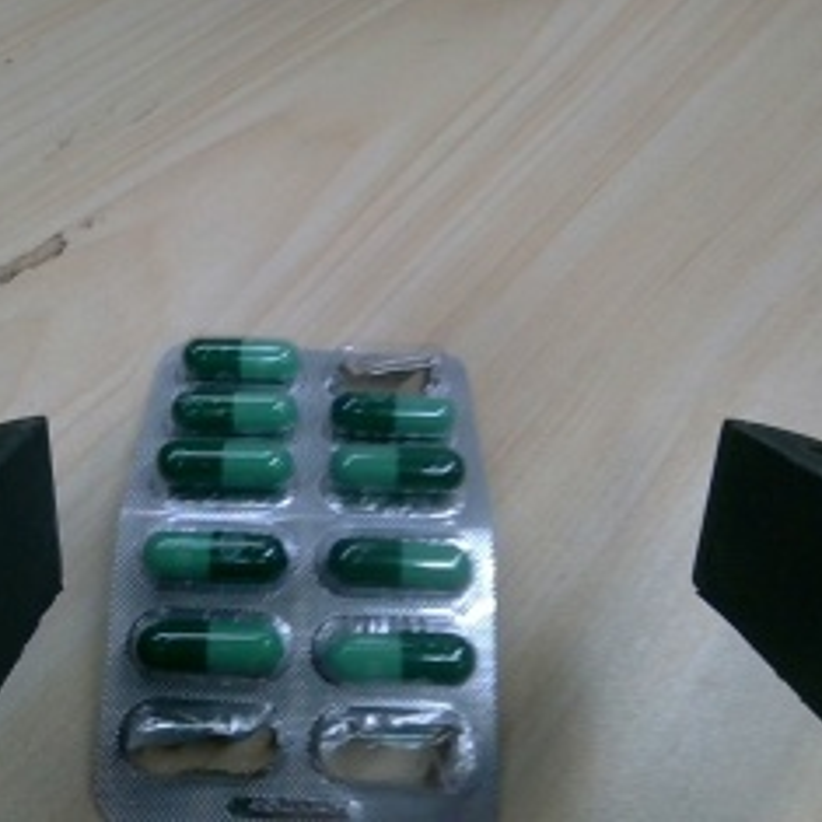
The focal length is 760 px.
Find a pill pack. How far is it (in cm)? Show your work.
Location: (299, 690)
Edge pixels: (113, 580), (494, 580)
Span in the image = 494 - 113 = 381 px
Physical span ≈ 5.7 cm
Distance = focal length · physical span / span in the image = 760 · 5.7 / 381 = 11.4 cm
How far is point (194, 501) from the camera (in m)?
0.12
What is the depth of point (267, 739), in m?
0.11
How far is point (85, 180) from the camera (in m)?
0.17
